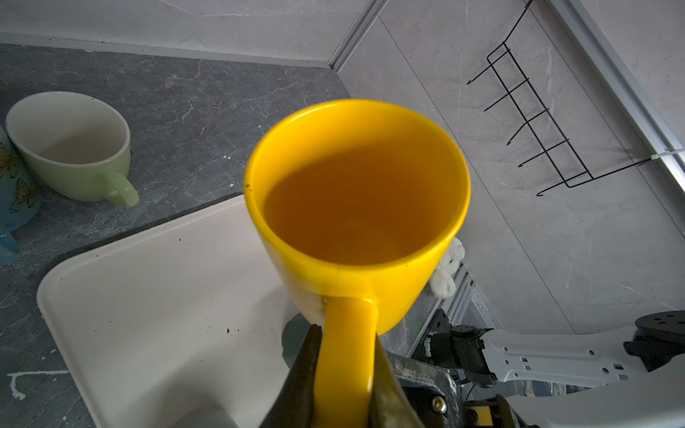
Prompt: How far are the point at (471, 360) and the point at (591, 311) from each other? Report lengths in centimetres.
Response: 43.0

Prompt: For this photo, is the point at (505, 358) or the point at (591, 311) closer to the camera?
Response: point at (505, 358)

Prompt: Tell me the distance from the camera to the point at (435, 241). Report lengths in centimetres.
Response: 7.3

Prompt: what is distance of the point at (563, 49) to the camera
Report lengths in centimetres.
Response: 49.2

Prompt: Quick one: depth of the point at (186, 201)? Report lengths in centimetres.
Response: 36.6

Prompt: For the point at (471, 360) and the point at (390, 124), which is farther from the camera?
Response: point at (471, 360)

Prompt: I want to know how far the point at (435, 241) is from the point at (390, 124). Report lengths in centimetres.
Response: 6.1

